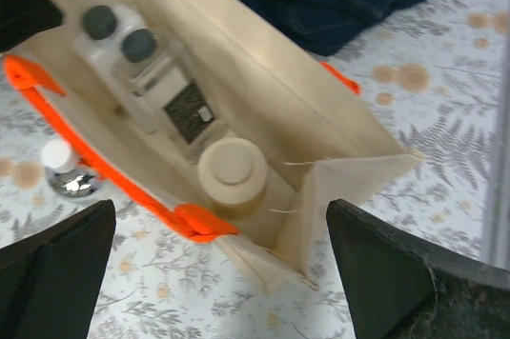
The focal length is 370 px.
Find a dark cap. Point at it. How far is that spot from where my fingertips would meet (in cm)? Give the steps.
Where the fingertips would meet: at (221, 205), depth ≈ 14.9 cm
Dark cap: at (98, 21), depth ≈ 37.1 cm
Forward = object depth - fingertip depth = 37.1 - 14.9 = 22.2 cm
Right of the fingertips ≈ -12.4 cm
Down from the fingertips ≈ -15.6 cm
Total distance = √(forward² + right² + down²) = √(22.2² + (-12.4)² + (-15.6)²) = 29.8 cm
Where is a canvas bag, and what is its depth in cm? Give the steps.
Pixel: (316, 132)
Opposite edges: (123, 190), (265, 21)
Apparent span = √((265 - 123)² + (190 - 21)²) = 221 px
Actual span ≈ 16.5 cm
Distance from the camera = focal length × actual span / apparent span = 370 × 16.5 / 221 = 27.6 cm
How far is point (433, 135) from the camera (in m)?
0.504
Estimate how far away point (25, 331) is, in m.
0.083
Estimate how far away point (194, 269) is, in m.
0.472
